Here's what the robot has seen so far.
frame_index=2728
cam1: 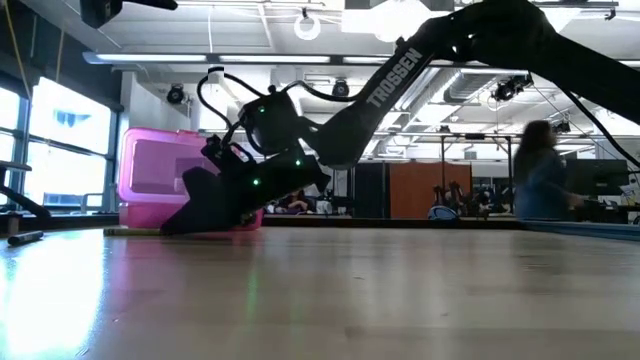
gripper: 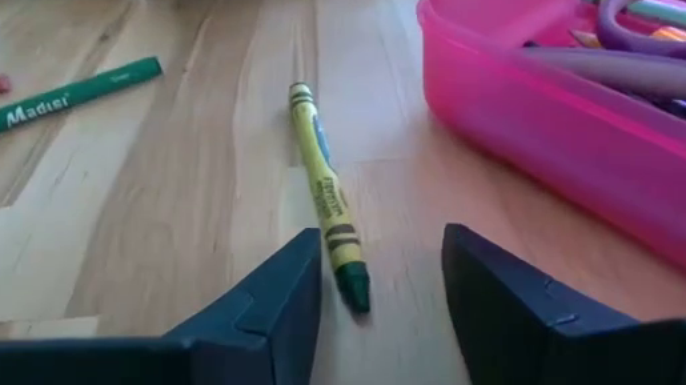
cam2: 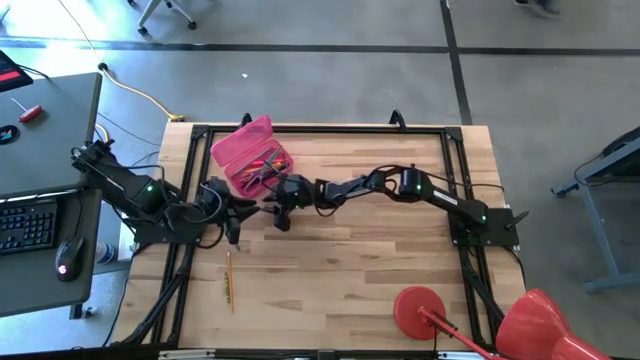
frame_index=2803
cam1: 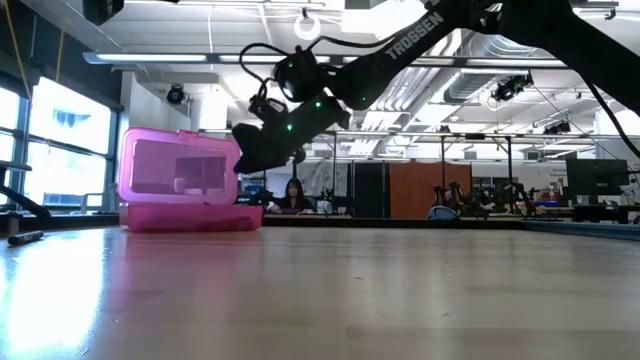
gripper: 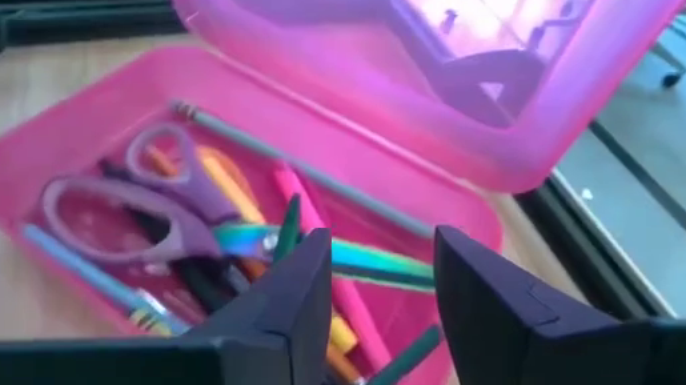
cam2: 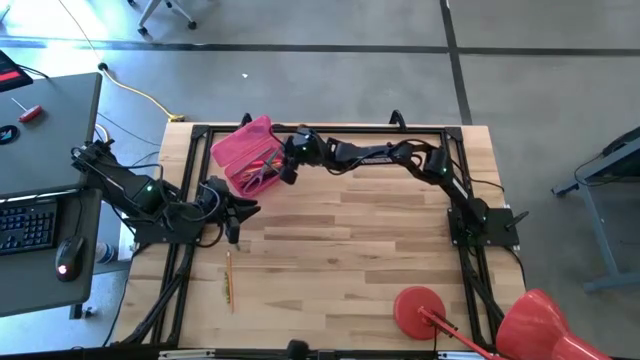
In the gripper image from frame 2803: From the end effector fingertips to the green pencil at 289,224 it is 0.088 m.
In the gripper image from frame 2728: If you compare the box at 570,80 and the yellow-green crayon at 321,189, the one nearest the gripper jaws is the yellow-green crayon.
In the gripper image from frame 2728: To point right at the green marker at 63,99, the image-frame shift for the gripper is up.
